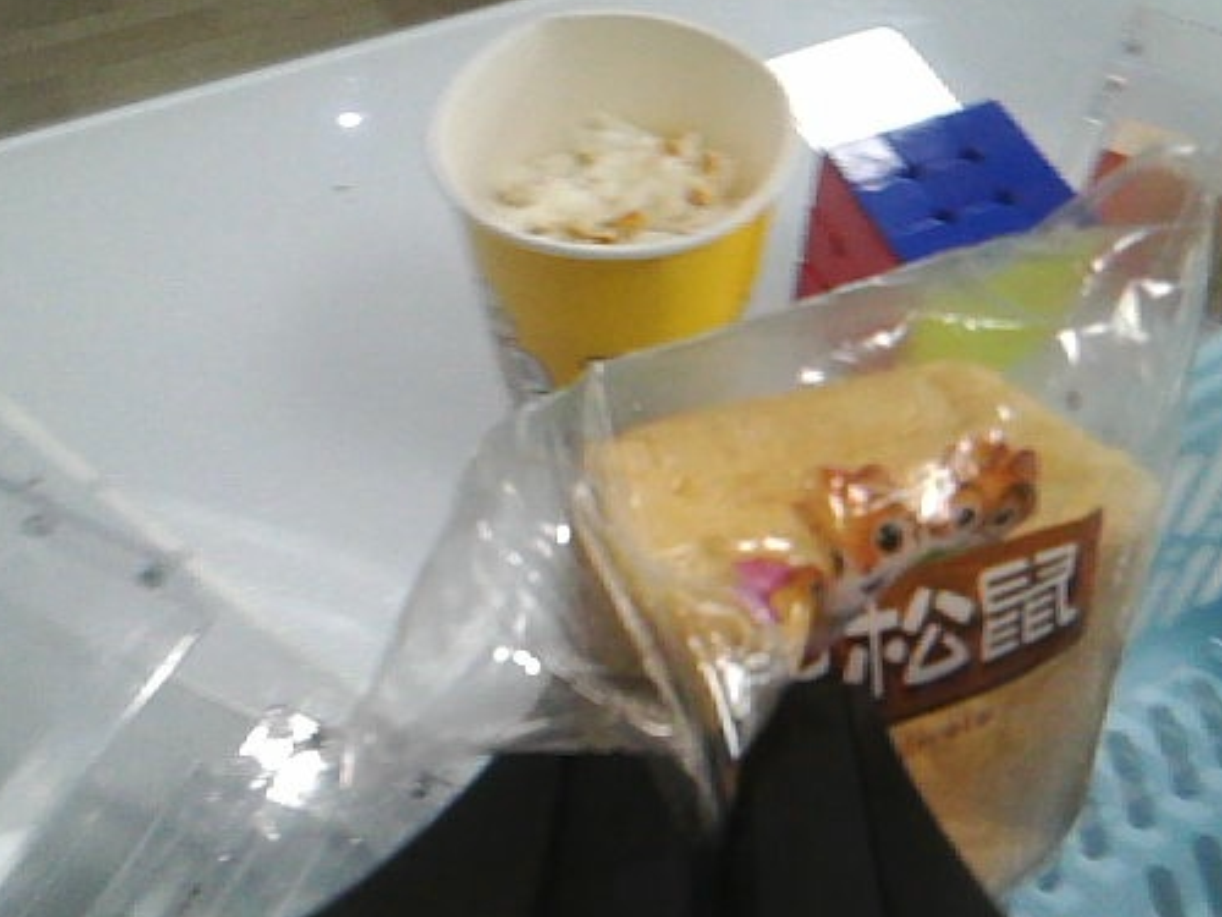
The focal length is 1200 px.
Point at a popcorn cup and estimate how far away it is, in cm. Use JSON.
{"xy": [573, 304], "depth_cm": 39.1}
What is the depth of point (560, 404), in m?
0.13
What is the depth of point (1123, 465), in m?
0.13
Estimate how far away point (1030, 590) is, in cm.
12.8
